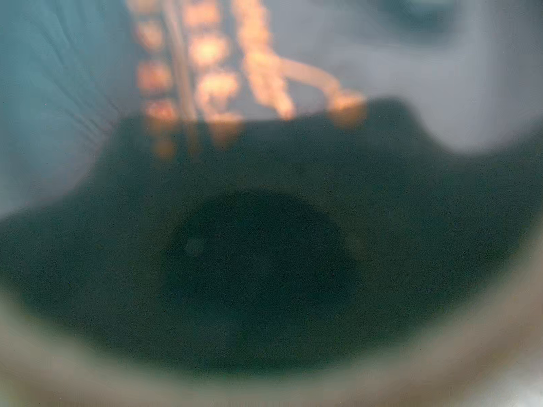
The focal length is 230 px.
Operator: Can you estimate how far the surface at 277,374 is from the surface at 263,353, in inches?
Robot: 0.3 inches
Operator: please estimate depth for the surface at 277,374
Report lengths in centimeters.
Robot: 6.4 centimeters
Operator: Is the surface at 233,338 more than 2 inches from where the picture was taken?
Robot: yes
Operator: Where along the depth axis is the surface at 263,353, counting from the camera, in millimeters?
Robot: 71 millimeters
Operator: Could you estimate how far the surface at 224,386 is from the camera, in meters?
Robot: 0.090 meters
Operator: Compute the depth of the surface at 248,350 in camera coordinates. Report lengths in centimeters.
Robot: 7.2 centimeters
